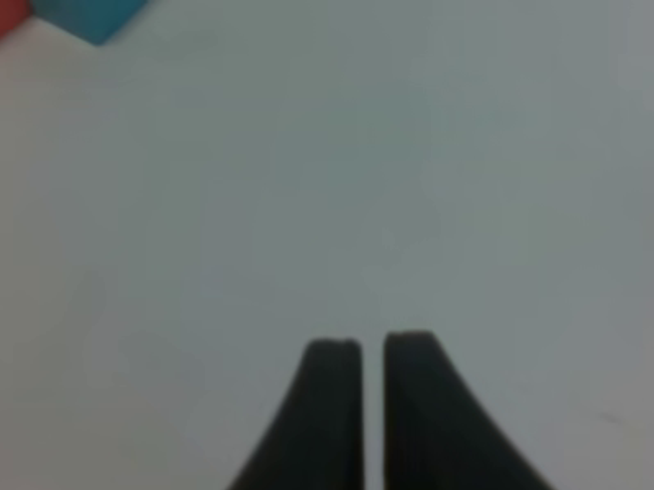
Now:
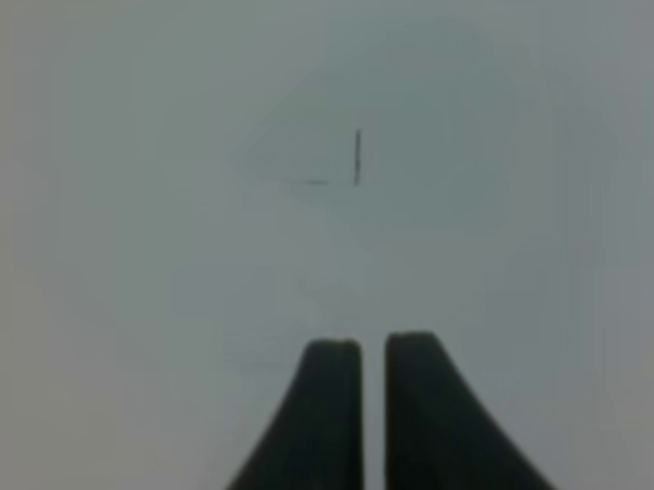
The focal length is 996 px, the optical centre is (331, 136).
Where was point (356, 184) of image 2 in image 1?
out of view
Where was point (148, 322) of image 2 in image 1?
[500, 333]
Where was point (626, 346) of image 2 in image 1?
out of view
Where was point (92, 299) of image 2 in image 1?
[453, 293]
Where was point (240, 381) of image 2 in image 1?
[578, 423]
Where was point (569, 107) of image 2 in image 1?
out of view
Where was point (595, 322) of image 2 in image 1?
out of view
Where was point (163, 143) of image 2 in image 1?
[553, 164]
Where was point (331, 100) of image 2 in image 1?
out of view
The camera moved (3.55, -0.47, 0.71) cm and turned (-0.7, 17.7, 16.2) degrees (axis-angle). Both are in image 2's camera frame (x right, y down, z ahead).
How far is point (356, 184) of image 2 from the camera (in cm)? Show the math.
Match in image 1: out of view, so can't triangulate
Depth by eye ≈ 44.6 cm
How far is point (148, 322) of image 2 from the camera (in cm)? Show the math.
Match in image 1: (500, 333)
Lens distortion: small
With the camera's turn undone = (500, 333) rotated by (0.7, -17.7, -16.2) degrees = (240, 307)
Disparity in x = 240 - 148 = 92 px
Pixels from centre = 240 - 331 = -91 px
Depth = (focal length · move right - pixels from centre · move ahead) / disparity = (996 · 3.55 - (-91) · 0.71) / 92 = (3535.8 - (-64.61)) / 92 = 3600.41 / 92 = 39.1 cm
